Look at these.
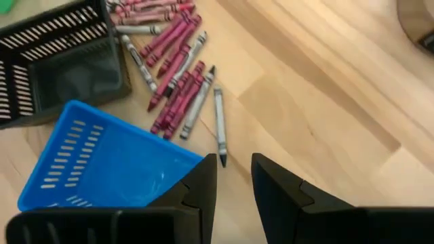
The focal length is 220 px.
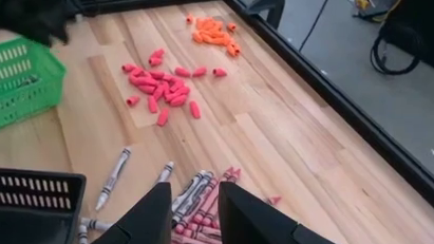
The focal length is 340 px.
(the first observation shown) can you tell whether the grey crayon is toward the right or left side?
left

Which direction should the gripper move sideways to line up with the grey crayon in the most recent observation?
left

